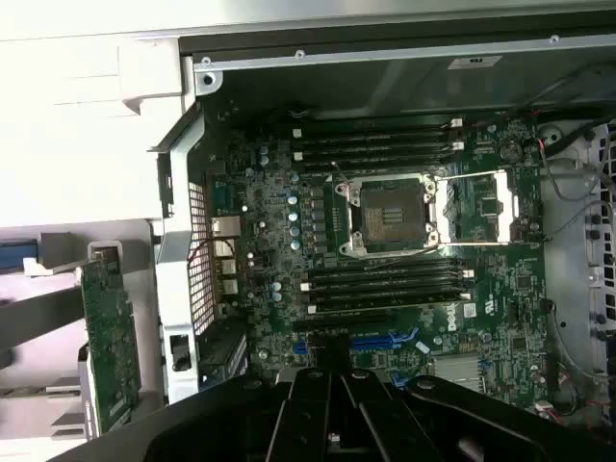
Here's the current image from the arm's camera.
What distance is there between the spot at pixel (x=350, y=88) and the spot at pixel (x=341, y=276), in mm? Close to 164 mm.
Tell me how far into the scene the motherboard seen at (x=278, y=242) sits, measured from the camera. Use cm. Looks like 35 cm.
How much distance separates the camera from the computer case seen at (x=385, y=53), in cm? It's roughly 21 cm from the lens.
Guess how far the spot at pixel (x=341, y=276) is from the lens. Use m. Depth: 0.35 m.
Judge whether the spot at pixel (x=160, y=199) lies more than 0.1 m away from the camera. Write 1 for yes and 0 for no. 1
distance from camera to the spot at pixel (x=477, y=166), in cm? About 35 cm.
